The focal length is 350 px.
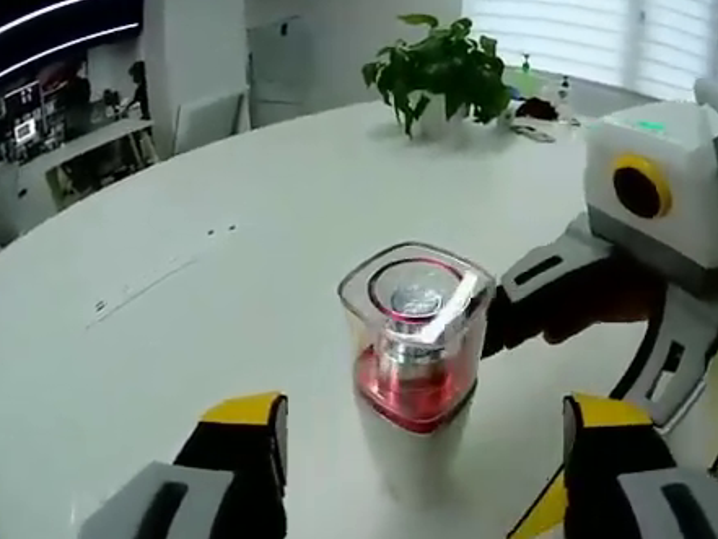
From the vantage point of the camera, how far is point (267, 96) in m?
3.224

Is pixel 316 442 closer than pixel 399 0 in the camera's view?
Yes

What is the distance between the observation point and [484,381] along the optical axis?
25.2cm

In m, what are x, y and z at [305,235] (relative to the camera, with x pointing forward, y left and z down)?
(0.458, 0.073, -0.045)

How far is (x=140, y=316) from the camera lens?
34.0cm

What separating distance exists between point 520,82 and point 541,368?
4.862ft

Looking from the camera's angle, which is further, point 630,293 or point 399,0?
point 399,0

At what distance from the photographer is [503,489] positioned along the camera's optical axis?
0.177 meters

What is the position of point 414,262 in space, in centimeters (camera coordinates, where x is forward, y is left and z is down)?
(10.6, -1.7, -0.2)

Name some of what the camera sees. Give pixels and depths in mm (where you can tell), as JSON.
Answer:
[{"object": "potted plant", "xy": [443, 75], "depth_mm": 673}, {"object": "white table", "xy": [142, 328], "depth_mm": 325}, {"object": "bottle", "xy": [415, 360]}]

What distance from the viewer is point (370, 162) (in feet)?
2.279

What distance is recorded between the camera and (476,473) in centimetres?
19.1

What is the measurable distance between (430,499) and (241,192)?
0.565 m

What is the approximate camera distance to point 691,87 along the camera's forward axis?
1.070m

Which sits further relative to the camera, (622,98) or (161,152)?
(161,152)

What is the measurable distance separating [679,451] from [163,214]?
0.765 m

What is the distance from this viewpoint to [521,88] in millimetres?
1271

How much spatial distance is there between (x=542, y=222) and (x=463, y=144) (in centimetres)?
42.4
